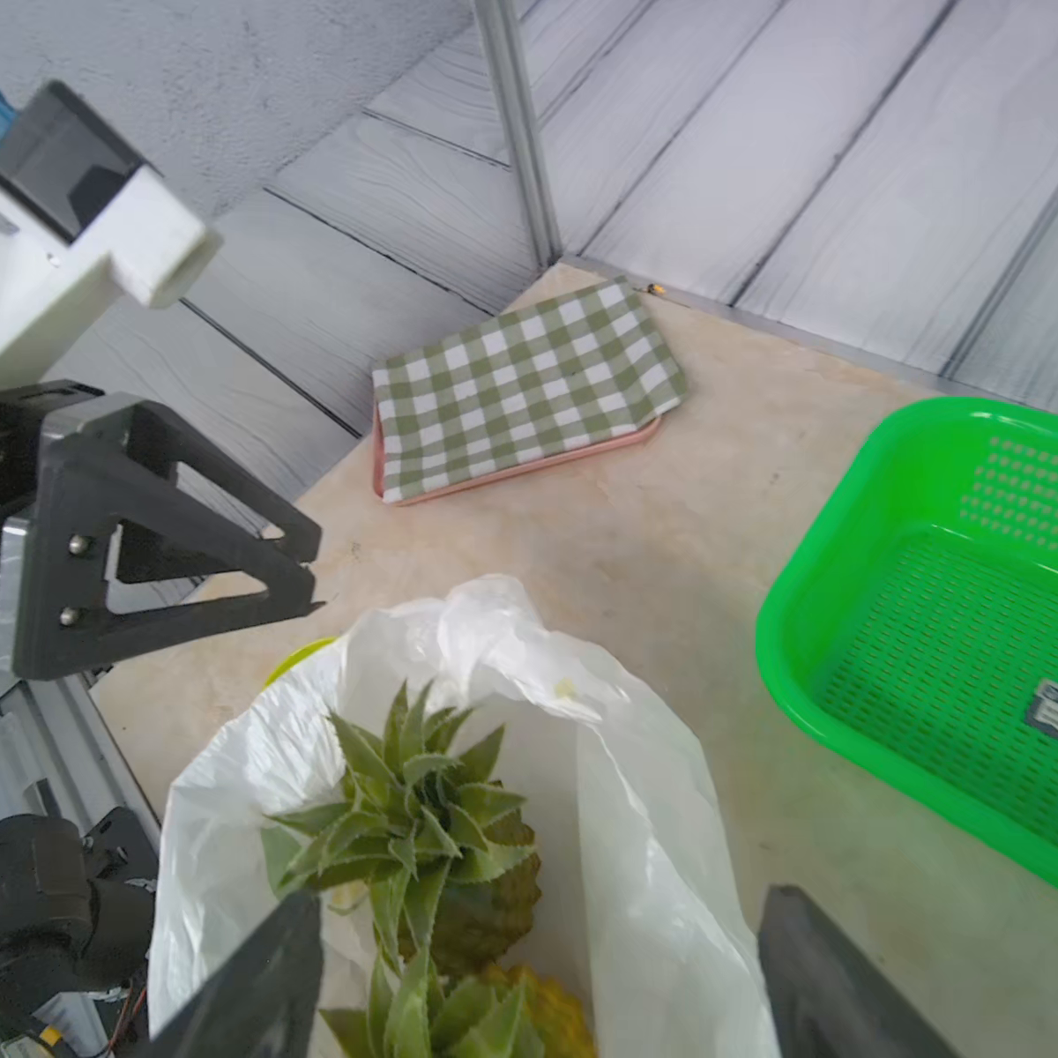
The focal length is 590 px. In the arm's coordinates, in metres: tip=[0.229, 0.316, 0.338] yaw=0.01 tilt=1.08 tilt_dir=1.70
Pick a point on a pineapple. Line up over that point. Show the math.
Pineapple: pixel (426, 831)
Going straight down, the gripper lands at: (667, 976)
Error right in the picture ≈ -0.088 m
Error up in the picture ≈ 0.044 m
Picture right, in the arm's axes = (cos(yaw), sin(yaw)) = (cos(0.01), sin(0.01)) = (1.000, 0.010)
Picture up, in the arm's axes = (-sin(yaw), cos(yaw)) = (-0.010, 1.000)
Move = error right × picture right + error up × picture up = -0.088 × (1.000, 0.010) + 0.044 × (-0.010, 1.000) = (-0.088, 0.043) m
New position = tip + move = (0.229, 0.316) + (-0.088, 0.043) = (0.141, 0.359) m
Distance to move = √((-0.088)² + 0.043²) = 0.098 m
Lined up already (within 0.02 m)? 0.098 ≥ 0.02, so no
